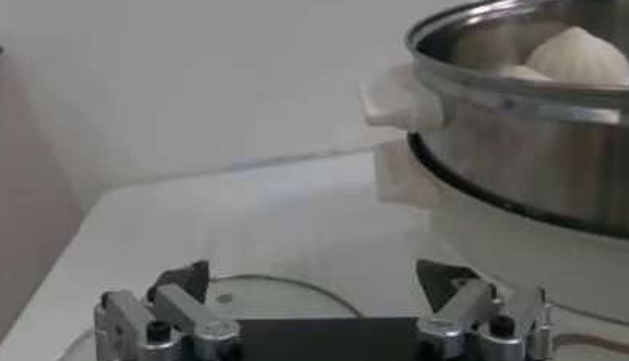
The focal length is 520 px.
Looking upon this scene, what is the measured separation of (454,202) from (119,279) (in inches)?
14.41

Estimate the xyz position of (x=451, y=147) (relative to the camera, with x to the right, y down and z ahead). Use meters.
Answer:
(0.079, -0.019, 0.304)

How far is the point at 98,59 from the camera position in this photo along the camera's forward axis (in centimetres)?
64.6

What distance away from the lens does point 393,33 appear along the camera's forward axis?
0.658m

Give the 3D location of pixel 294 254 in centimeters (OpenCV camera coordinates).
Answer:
(-2.2, 7.4, 53.0)

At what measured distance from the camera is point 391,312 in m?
0.440

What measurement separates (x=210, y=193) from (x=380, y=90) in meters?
0.384

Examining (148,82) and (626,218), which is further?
(148,82)

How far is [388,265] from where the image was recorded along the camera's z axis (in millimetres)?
496

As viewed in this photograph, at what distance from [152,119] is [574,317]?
55.9 cm

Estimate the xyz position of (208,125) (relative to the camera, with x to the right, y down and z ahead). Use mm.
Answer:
(-145, -75, 696)

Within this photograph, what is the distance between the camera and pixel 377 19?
2.127 feet

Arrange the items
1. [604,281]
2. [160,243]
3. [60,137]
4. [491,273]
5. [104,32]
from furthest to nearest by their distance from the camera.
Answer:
[60,137] → [104,32] → [160,243] → [491,273] → [604,281]

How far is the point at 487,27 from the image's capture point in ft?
1.389

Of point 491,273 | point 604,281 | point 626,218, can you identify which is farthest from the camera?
point 491,273

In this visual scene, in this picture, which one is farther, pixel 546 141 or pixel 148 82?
pixel 148 82

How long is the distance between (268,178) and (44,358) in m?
0.336

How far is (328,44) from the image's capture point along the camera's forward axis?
658mm

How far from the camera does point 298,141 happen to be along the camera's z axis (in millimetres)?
715

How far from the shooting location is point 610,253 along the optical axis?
25.3 centimetres

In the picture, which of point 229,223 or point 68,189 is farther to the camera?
point 68,189

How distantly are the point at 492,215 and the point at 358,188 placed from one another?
349 mm
